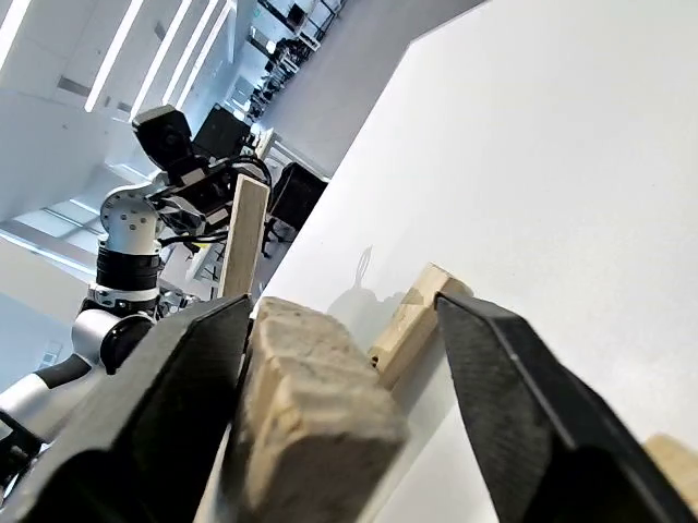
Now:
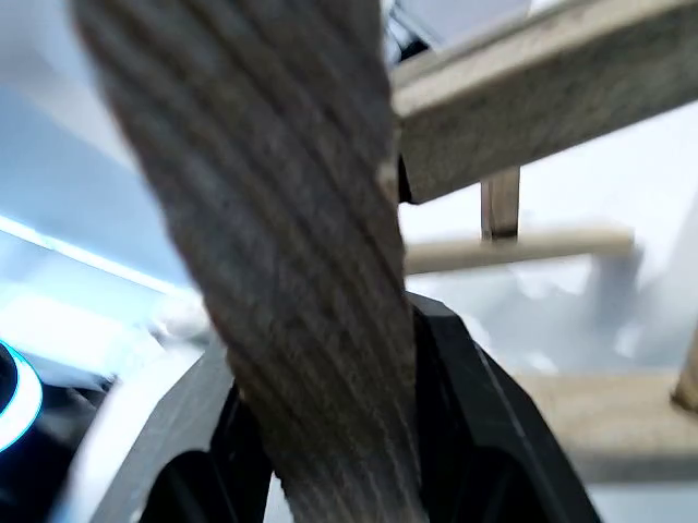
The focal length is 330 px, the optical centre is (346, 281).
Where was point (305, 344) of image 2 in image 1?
moved
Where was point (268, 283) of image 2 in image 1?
moved
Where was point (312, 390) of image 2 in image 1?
moved
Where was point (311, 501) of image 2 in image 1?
moved
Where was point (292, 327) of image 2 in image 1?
moved
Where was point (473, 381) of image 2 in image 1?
on the gripper
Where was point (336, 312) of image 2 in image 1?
moved
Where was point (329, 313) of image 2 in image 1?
moved
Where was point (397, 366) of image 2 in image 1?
moved
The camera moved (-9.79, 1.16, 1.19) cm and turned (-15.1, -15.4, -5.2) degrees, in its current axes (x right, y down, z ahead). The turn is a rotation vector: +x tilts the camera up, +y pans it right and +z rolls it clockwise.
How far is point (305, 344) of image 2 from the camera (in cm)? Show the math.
Same point in image 1: it moved, so can't triangulate
Depth ≈ 5.7 cm
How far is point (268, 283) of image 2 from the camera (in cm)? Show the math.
Same point in image 1: it moved, so can't triangulate
Depth ≈ 5.6 cm
